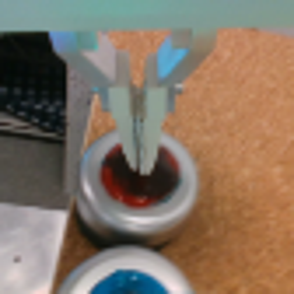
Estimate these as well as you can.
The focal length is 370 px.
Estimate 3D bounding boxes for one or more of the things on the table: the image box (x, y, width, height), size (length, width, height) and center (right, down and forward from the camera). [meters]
1. silver metal container: [77, 133, 123, 112]; [0.065, 0.059, 0.040]; [-0.006, 0.029, 0.212] m

